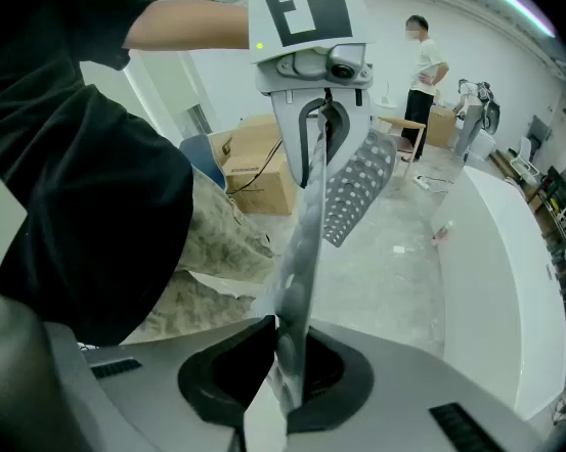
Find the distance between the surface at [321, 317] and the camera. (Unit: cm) Approximately 82.5cm.
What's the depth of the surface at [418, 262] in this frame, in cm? About 91.0cm from the camera.
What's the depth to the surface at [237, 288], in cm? Somewhere near 102.0cm.
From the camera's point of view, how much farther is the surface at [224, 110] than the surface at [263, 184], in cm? Approximately 95.6cm.
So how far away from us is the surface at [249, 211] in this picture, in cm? Around 142.1cm.
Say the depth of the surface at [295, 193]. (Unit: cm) The surface at [295, 193] sits about 145.2cm away.
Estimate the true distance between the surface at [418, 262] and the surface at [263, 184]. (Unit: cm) My estimate is 130.0cm.
